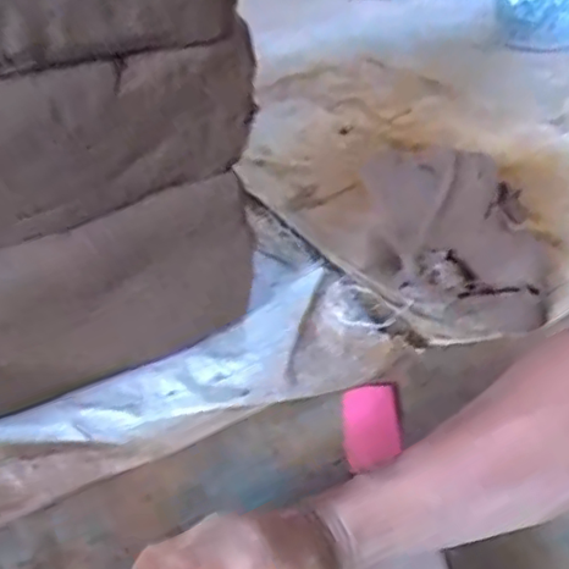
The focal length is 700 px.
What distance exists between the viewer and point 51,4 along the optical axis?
1.496 feet

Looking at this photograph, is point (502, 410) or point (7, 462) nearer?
point (502, 410)

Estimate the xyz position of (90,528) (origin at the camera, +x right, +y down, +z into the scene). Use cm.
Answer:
(-15.2, 19.1, 52.5)

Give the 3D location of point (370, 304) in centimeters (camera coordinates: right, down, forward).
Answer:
(8.8, 2.4, 73.1)

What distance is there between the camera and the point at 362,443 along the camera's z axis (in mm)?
596

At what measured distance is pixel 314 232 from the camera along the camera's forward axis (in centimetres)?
87.9

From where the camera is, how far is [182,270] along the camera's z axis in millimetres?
647

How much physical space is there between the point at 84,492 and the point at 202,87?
1.087 ft

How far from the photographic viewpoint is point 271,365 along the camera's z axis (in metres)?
0.658

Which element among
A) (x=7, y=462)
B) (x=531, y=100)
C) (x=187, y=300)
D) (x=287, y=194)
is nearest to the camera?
(x=7, y=462)

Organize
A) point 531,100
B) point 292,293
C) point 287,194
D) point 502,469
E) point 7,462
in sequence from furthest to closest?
point 531,100, point 287,194, point 292,293, point 7,462, point 502,469

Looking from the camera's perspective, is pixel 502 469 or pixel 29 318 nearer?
pixel 502 469

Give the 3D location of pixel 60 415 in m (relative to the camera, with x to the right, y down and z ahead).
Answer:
(-0.199, 0.118, 0.609)

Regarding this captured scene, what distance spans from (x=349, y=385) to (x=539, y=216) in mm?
370

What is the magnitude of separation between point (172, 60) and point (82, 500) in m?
0.341

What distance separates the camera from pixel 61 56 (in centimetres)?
48.3

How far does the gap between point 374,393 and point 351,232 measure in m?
0.272

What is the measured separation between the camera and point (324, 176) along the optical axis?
972mm

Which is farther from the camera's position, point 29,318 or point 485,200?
point 485,200

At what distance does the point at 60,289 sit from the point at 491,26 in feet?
3.565

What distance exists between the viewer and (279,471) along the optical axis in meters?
0.570

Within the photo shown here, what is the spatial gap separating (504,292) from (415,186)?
5.41 inches

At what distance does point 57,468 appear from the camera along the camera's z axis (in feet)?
1.841
